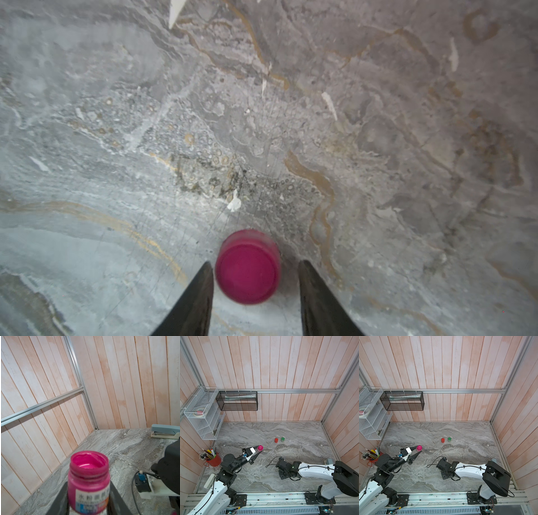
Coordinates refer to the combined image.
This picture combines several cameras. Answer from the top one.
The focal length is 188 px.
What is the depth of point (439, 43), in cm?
8.0
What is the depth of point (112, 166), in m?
0.099
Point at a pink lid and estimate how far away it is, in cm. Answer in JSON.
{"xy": [247, 269], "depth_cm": 8.3}
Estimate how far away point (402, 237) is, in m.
0.093
